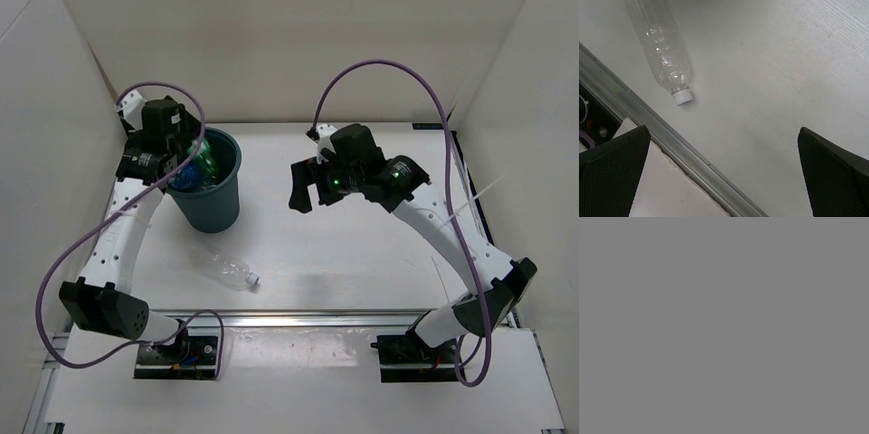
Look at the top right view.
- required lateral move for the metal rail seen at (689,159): left
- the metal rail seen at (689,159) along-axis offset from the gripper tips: 13.1 centimeters
